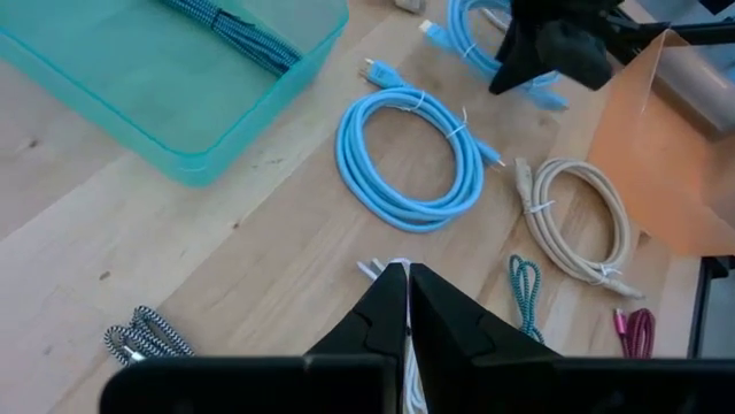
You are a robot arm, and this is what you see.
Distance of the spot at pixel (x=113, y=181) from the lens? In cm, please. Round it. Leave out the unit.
25

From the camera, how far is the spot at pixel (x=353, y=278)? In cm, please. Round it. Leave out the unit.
29

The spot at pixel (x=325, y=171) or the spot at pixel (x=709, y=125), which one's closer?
spot at pixel (x=325, y=171)

